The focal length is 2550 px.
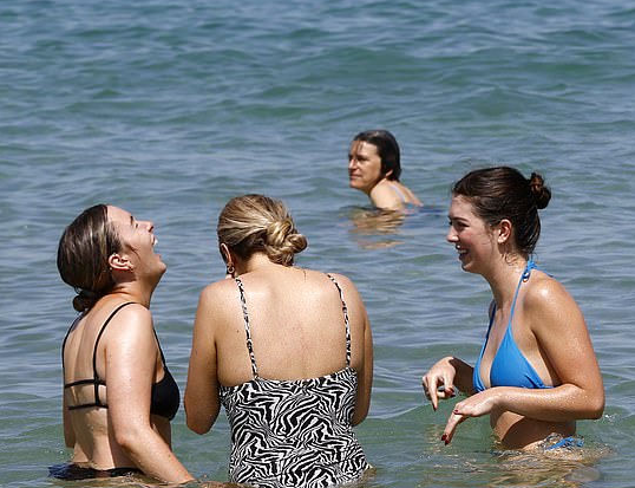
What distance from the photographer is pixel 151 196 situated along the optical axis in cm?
2332

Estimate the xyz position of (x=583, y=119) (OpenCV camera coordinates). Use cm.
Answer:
(309, -144, 2958)

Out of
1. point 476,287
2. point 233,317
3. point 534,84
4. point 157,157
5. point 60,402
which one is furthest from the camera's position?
point 534,84

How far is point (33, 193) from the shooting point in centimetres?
2365

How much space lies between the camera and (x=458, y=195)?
32.1ft

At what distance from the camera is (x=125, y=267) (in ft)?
30.8

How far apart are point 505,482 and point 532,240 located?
1.00 meters

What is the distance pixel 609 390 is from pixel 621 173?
11.2 metres

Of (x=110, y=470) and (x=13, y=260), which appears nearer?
(x=110, y=470)

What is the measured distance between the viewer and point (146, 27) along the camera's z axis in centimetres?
4134

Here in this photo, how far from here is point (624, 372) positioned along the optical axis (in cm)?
1361

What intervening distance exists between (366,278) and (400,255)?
1356 mm

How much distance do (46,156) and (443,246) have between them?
7801 millimetres

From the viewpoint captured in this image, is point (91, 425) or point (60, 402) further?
point (60, 402)

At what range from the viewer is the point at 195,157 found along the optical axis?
26.8 meters

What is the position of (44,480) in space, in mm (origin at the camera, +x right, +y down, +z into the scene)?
(-1175, 1015, 10939)

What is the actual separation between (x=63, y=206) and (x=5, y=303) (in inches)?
235

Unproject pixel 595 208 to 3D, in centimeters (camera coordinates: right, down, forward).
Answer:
(238, -30, 2187)

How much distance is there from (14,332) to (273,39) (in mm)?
23665

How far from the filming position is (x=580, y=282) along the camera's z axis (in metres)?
17.4

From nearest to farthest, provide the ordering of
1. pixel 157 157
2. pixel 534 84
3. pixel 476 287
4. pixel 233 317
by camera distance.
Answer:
pixel 233 317, pixel 476 287, pixel 157 157, pixel 534 84

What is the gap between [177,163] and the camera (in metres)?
26.2
